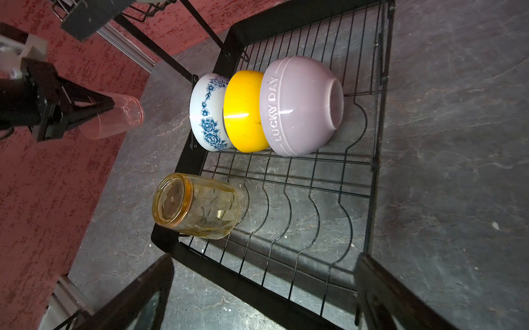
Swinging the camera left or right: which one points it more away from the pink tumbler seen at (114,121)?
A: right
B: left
A
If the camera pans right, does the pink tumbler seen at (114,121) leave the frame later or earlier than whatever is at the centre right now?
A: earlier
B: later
A
